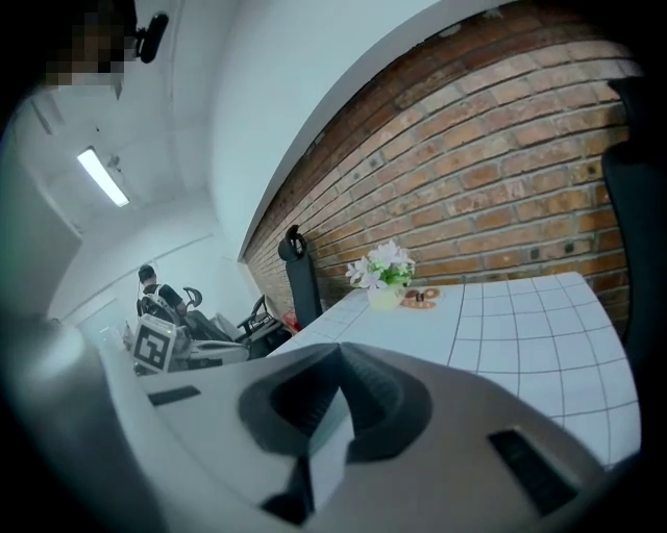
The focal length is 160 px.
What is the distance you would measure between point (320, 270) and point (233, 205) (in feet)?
4.082

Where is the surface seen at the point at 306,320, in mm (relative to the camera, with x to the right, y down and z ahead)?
(-176, 317, 834)

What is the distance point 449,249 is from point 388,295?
245mm

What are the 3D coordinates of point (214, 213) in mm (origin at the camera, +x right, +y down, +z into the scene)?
(-2523, -1003, 2615)

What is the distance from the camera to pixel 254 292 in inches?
111.68

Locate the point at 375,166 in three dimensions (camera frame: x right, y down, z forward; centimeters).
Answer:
(12.9, -33.9, 48.7)

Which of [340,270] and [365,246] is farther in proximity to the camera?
[340,270]

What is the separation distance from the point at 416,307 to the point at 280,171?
32.36 inches

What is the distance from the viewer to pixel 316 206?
30.87 inches

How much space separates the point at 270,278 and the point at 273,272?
0.899ft

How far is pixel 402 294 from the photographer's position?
1.559 feet

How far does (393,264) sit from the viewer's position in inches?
16.31

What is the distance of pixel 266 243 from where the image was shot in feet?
5.009

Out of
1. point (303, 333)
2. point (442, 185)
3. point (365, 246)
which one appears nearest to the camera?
point (442, 185)

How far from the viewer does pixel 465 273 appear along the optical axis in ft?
1.373

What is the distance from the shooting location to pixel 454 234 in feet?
1.325

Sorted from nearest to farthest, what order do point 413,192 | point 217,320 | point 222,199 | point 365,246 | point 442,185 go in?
point 442,185
point 413,192
point 365,246
point 222,199
point 217,320

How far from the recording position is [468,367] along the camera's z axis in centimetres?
18.1

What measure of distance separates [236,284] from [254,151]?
2.682 metres

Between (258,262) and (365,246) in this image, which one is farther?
(258,262)

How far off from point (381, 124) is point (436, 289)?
0.562 m

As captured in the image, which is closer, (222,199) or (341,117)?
(341,117)

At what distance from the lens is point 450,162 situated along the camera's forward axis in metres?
0.330
